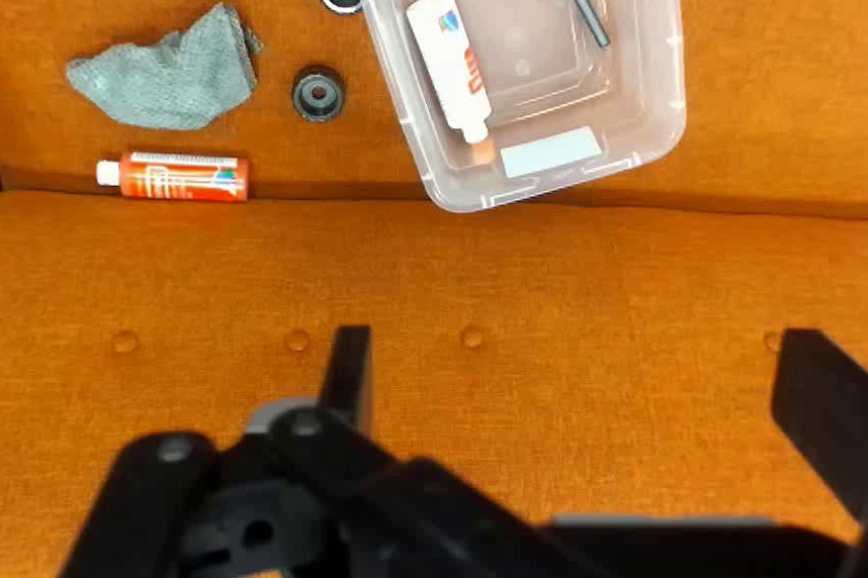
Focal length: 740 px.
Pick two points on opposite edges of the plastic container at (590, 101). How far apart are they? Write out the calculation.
Physical span ~ 28.7 cm
Edge pixels: (378, 56), (681, 30)
Span in the image = sqrt((681 - 378)**2 + (56 - 30)**2) = 304 px
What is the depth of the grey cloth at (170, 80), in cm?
78.0
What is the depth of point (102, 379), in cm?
66.2
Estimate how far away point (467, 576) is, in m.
0.079
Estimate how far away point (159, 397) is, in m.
0.657
